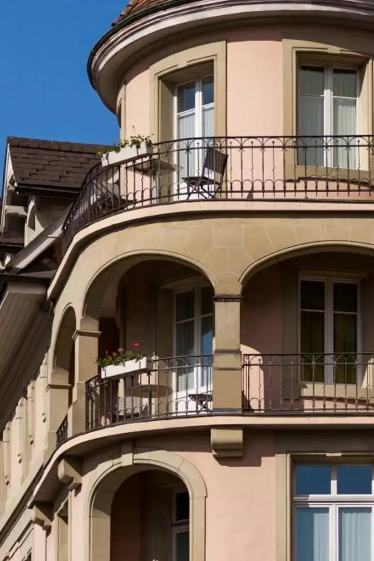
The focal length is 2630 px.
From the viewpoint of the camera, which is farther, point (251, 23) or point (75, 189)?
point (75, 189)

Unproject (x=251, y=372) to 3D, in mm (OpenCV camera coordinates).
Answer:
(1000, 1431, 40802)

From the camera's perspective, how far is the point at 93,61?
43849 millimetres

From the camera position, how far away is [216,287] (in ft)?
132

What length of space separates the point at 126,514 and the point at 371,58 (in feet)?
27.2

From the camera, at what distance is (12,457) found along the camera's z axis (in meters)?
52.5

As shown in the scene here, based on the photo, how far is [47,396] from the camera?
45.8 metres

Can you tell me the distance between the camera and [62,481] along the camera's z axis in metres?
43.2

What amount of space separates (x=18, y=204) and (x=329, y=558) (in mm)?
15163

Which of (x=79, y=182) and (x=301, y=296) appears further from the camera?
(x=79, y=182)

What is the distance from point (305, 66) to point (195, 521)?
751 cm

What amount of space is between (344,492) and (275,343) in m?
2.60

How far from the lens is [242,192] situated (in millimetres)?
40849

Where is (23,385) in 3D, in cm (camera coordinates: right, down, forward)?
(-319, 205, 5150)

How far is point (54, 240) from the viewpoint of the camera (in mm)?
46174

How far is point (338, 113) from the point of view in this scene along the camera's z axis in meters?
41.8

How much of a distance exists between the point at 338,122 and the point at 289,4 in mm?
2089

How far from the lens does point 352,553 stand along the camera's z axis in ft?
131

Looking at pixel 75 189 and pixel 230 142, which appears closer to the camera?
pixel 230 142

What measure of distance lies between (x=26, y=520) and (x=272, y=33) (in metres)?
12.4

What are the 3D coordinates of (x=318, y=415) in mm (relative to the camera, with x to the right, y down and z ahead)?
(2000, 2049, 40002)
